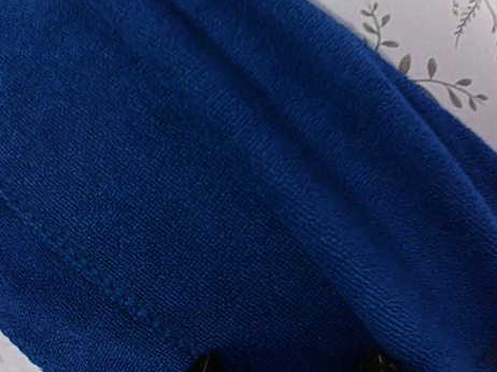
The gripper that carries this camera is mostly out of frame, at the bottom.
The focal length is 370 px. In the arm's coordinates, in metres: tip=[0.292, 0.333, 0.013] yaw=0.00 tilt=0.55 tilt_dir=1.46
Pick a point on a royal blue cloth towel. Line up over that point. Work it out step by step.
Royal blue cloth towel: pixel (187, 170)
Spot straight below the gripper: (290, 368)
Error right in the image ~ -0.027 m
Error up in the image ~ 0.056 m
Image right, in the arm's axes = (cos(yaw), sin(yaw)) = (cos(0.00), sin(0.00)) = (1.000, 0.000)
Image up, in the arm's axes = (-sin(yaw), cos(yaw)) = (0.000, 1.000)
Move = error right * image right + error up * image up = -0.027 * (1.000, 0.000) + 0.056 * (0.000, 1.000) = (-0.027, 0.056) m
Target = tip + move = (0.292, 0.333) + (-0.027, 0.056) = (0.265, 0.389) m
Distance to move = sqrt((-0.027)**2 + 0.056**2) = 0.062 m
Lined up before the move (within 0.02 m)? 0.062 >= 0.02, so no
